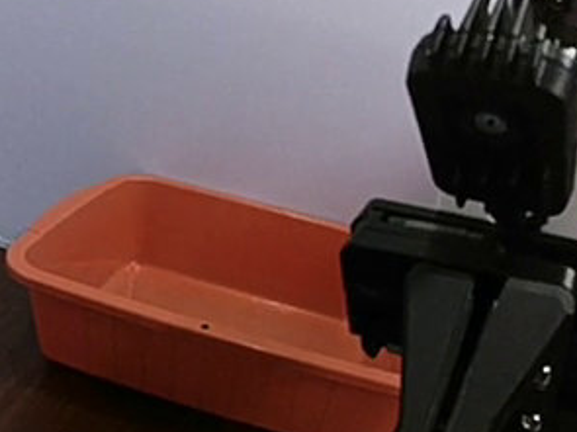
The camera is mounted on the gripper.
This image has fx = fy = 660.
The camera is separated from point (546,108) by 12.5 centimetres.
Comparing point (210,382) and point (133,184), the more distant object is point (133,184).
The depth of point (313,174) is 72.4 centimetres.
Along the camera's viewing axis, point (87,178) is 76.9 centimetres out.
